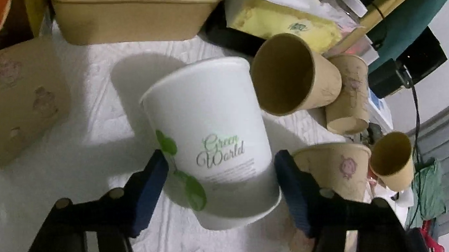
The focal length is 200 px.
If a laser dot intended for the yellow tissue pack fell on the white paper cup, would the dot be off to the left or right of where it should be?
Left.

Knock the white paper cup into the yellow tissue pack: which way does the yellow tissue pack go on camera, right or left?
Right.

